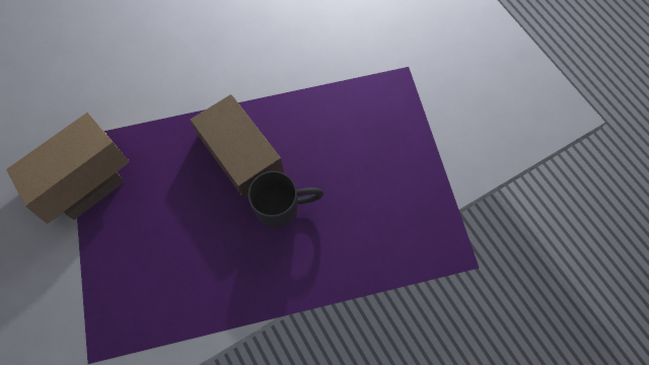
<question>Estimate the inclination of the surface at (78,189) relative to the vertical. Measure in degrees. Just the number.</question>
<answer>23</answer>
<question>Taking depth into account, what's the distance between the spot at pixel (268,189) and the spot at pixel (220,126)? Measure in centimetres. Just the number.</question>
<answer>12.2</answer>
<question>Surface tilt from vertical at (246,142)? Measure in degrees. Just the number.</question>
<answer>90</answer>
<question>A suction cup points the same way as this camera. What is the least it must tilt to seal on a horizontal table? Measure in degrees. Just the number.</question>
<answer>21</answer>
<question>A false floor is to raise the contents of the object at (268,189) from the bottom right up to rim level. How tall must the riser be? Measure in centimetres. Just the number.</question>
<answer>5.7</answer>
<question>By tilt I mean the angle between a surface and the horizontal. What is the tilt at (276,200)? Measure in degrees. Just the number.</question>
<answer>0</answer>
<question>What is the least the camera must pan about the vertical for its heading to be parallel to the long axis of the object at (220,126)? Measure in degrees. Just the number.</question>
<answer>35</answer>
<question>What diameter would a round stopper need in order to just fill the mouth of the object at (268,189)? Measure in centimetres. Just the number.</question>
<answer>6.6</answer>
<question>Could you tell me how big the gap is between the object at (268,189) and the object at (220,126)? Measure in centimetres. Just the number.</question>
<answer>0.8</answer>
